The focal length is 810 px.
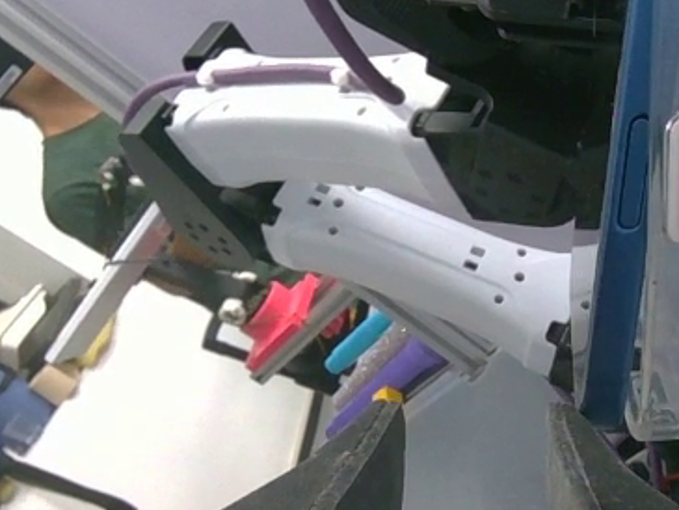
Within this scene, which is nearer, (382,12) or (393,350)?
(382,12)

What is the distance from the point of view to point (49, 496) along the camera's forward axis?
2600 millimetres

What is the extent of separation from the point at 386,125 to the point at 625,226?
0.251 metres

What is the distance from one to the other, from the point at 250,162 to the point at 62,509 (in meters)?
2.432

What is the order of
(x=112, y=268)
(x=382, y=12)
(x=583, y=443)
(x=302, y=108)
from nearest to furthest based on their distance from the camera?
(x=583, y=443)
(x=382, y=12)
(x=302, y=108)
(x=112, y=268)

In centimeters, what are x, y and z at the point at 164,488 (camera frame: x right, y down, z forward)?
(-56.7, 77.9, 279.6)

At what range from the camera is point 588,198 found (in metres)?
0.316

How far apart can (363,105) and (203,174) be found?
13.2 cm

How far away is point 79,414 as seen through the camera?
110.69 inches

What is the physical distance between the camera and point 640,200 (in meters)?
0.112

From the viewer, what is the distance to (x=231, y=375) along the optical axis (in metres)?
3.194

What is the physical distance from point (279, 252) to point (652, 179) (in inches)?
16.06

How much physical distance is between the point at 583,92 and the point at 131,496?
2.675m

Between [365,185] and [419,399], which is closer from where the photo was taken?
[365,185]

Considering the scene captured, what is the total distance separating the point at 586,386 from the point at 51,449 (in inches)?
109.73

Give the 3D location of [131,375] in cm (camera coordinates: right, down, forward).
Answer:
(-70.4, 42.3, 297.8)

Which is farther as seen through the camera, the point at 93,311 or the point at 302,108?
the point at 93,311

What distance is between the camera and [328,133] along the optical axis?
1.276ft

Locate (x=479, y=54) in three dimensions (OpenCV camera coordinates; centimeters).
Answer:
(5.3, -7.5, 30.4)

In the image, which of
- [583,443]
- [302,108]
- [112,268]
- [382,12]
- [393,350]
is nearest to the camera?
[583,443]

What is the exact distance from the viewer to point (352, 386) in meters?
1.029

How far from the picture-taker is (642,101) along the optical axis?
0.354ft

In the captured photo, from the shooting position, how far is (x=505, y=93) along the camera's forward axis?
305 mm
